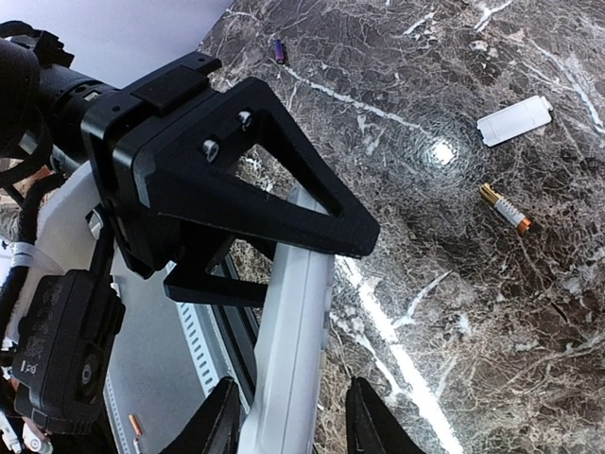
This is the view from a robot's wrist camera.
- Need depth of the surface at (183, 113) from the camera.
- Around 9.3 centimeters.
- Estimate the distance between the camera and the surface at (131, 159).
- Around 8.2 centimeters.
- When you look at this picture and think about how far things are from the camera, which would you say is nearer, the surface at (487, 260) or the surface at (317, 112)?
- The surface at (487, 260).
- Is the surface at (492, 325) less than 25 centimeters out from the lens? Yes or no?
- Yes.
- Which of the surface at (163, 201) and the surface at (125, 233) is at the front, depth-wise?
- The surface at (163, 201).
